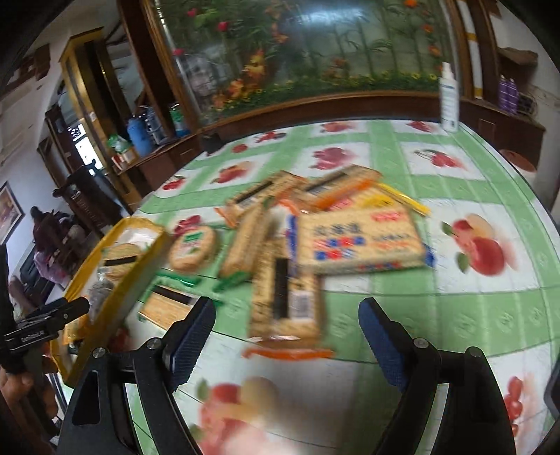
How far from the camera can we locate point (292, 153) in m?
0.413

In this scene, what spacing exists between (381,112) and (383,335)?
1.236 meters

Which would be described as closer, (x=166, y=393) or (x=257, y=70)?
(x=166, y=393)

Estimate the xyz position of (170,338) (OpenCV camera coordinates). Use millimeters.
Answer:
(-47, 40, 72)

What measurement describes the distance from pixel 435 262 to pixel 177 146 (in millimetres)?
1604

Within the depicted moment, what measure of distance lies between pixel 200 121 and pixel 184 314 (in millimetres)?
1533

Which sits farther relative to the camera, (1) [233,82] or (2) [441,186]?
(1) [233,82]

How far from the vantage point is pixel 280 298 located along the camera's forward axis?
0.164 metres

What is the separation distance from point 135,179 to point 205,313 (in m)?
2.310

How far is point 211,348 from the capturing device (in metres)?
0.166

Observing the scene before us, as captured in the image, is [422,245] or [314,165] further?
[314,165]

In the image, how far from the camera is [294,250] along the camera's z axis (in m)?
0.172

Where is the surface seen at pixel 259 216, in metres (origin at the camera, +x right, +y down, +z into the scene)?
(-0.027, -0.025, 0.221)

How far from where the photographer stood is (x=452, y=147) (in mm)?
297

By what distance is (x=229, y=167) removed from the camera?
1.506 feet

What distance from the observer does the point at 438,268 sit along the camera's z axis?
0.159 metres

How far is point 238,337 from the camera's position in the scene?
0.555ft

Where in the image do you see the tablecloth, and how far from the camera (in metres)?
[454, 315], 0.124 metres
